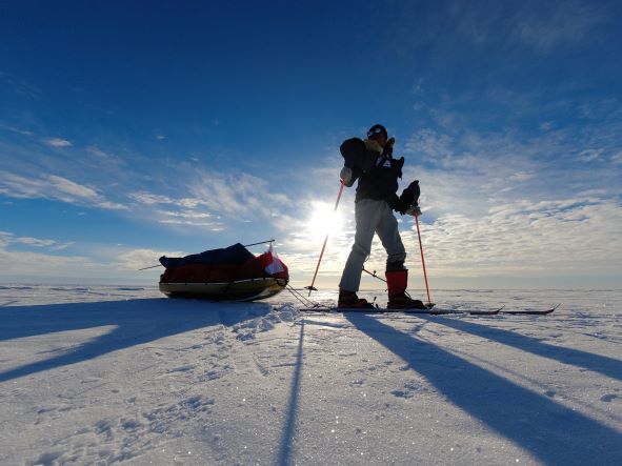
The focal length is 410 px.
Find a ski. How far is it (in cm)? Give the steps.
Position in the image: (434, 310)
Endpoints: (301, 310), (554, 310)
Apparent size = 554 − 301 = 253 px
Physical size ≈ 203.2 cm
Depth = focal length × physical size / apparent size = 410 × 203.2 / 253 = 329.3 cm
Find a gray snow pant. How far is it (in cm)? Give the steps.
Position in the image: (363, 239)
Endpoints: (355, 291), (385, 201)
Apparent size = √((385 − 355)² + (291 − 201)²) = 95 px
Physical size ≈ 92.6 cm
Depth = focal length × physical size / apparent size = 410 × 92.6 / 95 = 399.6 cm
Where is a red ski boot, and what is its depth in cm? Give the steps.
Position in the image: (400, 291)
Endpoints: (389, 270), (409, 308)
Apparent size = √((409 − 389)² + (308 − 270)²) = 43 px
Physical size ≈ 41.0 cm
Depth = focal length × physical size / apparent size = 410 × 41.0 / 43 = 390.9 cm
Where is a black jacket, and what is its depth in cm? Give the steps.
Position in the image: (372, 169)
Endpoints: (348, 139), (395, 198)
Apparent size = √((395 − 348)² + (198 − 139)²) = 75 px
Physical size ≈ 72.6 cm
Depth = focal length × physical size / apparent size = 410 × 72.6 / 75 = 396.9 cm
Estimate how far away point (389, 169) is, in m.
3.971
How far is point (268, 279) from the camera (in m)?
4.442
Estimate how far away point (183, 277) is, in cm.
482.7
